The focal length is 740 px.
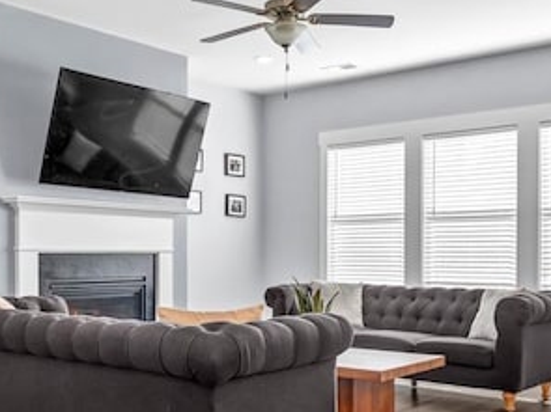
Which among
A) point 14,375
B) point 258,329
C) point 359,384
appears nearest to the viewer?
point 258,329

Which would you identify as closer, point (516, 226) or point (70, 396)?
point (70, 396)

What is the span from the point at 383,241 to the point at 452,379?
2.55m

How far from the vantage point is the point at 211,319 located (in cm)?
345

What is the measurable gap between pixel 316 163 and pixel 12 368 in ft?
16.6

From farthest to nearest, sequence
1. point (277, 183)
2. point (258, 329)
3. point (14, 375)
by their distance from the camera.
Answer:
1. point (277, 183)
2. point (14, 375)
3. point (258, 329)

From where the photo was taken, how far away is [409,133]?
7155 mm

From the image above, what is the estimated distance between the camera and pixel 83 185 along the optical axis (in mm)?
5602

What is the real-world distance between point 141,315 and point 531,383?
10.3 feet

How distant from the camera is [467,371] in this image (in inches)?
190

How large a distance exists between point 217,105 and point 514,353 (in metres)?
4.22

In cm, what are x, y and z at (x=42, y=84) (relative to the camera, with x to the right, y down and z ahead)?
(-171, -88, 549)

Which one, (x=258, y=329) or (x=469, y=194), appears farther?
(x=469, y=194)

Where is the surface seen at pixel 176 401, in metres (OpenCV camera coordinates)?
(-0.35, 0.69, 2.56)

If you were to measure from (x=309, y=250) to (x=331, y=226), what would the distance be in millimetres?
372

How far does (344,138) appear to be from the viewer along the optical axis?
24.9 ft

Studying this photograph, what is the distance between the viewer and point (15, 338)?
3.10 metres

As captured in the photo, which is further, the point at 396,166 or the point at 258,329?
the point at 396,166

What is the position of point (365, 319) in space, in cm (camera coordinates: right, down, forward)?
(72, 91, 590)

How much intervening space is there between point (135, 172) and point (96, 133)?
0.56m

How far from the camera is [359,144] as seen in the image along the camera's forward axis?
296 inches

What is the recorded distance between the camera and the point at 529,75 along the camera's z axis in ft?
21.4

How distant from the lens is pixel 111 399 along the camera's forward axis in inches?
109
